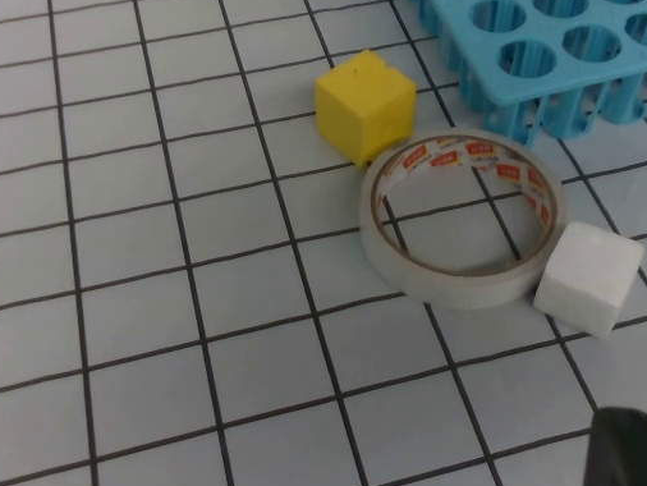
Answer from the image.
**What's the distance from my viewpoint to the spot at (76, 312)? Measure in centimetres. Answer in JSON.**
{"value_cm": 35.2}

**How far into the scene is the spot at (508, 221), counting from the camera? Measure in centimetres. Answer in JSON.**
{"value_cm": 37.7}

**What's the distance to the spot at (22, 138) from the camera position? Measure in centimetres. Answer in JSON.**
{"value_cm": 42.4}

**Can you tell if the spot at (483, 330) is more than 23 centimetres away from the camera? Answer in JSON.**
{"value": true}

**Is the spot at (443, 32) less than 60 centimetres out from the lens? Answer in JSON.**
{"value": true}

